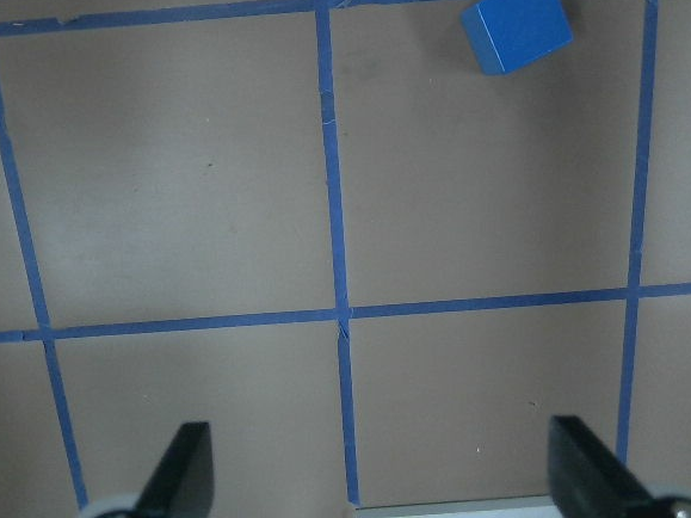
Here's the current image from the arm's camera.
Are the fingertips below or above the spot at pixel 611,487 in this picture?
The fingertips appear above the spot at pixel 611,487 in the picture.
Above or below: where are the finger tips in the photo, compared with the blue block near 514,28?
The finger tips appear below the blue block near 514,28 in the photo.
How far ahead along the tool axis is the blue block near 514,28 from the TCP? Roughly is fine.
Looks like 21 cm.
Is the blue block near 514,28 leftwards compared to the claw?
nope
